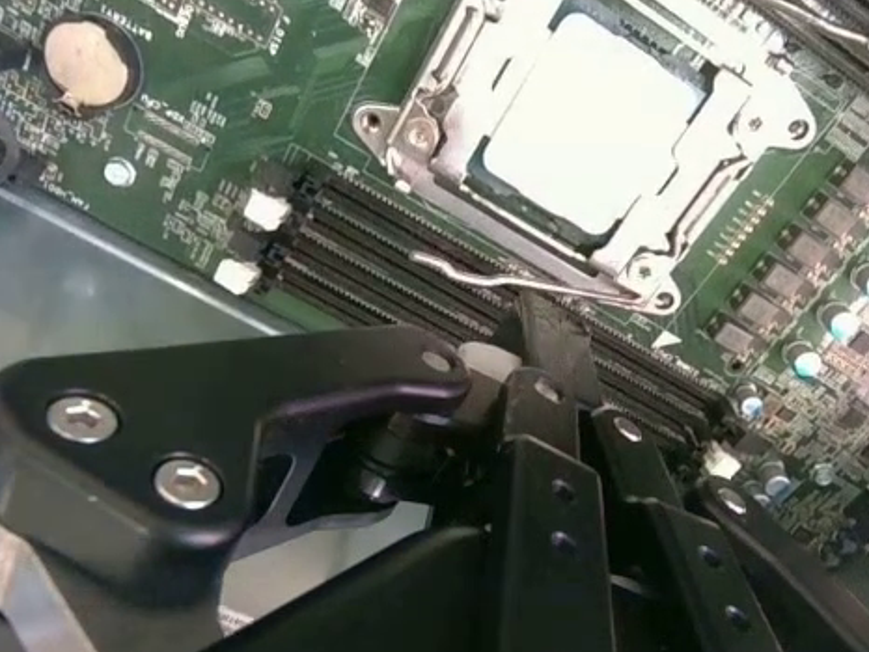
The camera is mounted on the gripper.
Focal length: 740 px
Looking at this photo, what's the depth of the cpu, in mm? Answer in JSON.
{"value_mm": 181}
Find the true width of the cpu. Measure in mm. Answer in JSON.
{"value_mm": 44}
